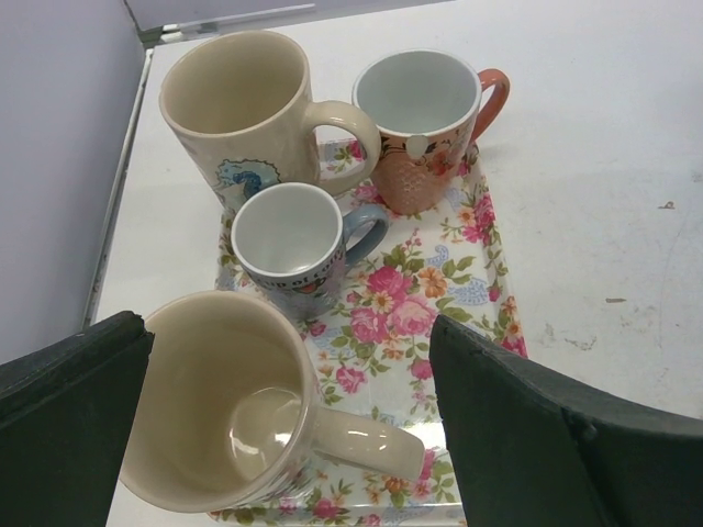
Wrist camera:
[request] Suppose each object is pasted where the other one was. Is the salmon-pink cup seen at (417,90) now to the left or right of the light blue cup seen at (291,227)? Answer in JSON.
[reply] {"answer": "left"}
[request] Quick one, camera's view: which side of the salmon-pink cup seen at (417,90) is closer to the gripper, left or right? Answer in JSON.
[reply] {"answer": "left"}
